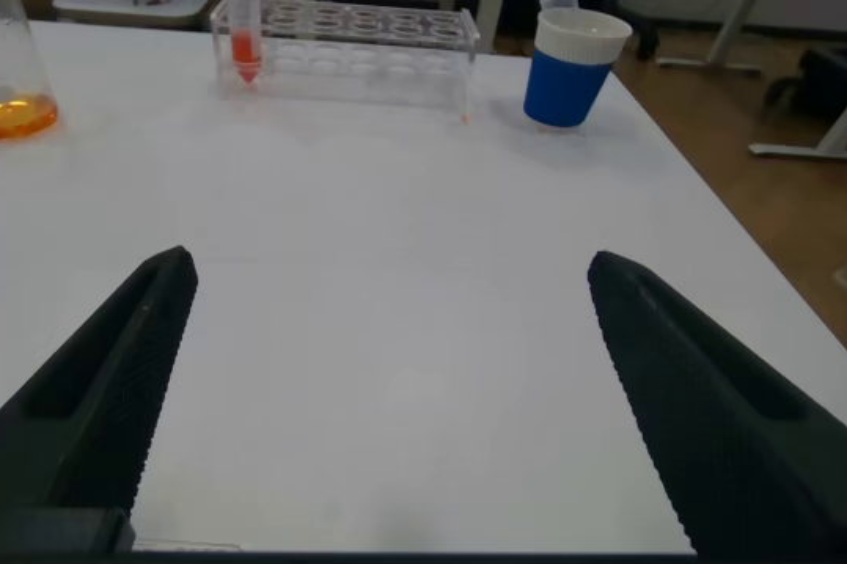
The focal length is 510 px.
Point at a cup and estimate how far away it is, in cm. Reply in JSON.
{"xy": [583, 36], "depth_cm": 41.5}
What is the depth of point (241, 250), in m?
0.34
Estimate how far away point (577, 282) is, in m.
0.34
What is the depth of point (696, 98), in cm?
241.9
